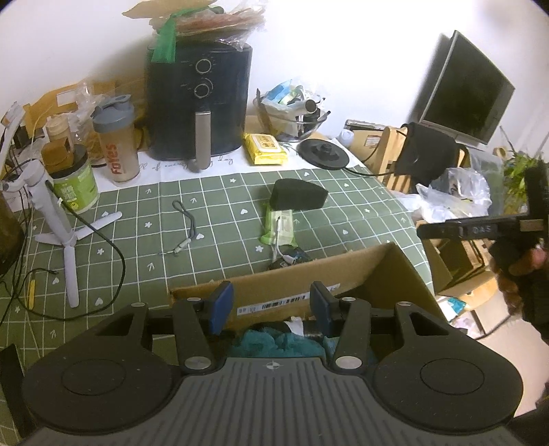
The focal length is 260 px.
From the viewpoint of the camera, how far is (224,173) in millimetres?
588

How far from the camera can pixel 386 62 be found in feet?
2.829

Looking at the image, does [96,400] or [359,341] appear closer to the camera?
[96,400]

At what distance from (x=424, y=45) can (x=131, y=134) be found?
1.256 m

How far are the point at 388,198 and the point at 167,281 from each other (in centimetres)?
57.1

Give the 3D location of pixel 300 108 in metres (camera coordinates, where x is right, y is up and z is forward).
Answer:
(0.066, 0.286, 0.559)

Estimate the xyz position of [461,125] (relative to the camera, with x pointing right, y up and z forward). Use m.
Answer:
(1.145, 0.623, 1.132)

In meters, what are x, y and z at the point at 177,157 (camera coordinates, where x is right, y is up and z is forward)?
(-0.232, 0.174, 0.577)

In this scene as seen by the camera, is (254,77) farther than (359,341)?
Yes

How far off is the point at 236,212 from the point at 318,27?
2.510 ft

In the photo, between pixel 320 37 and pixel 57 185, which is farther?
pixel 320 37

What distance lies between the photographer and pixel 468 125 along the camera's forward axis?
3.754ft

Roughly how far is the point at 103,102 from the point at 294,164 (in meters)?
0.491

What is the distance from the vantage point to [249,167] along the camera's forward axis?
61.8 centimetres

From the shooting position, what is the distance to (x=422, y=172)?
743 millimetres

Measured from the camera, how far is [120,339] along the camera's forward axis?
0.064 m

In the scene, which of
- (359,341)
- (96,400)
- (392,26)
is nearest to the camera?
(96,400)

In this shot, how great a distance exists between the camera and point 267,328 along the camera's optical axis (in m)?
0.306

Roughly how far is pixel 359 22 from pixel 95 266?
3.707 feet

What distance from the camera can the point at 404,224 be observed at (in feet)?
1.910

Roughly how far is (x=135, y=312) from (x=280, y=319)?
26.4cm

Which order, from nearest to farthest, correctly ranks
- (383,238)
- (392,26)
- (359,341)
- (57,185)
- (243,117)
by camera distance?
(359,341) → (57,185) → (383,238) → (243,117) → (392,26)

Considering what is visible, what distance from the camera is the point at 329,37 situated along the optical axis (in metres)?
0.746
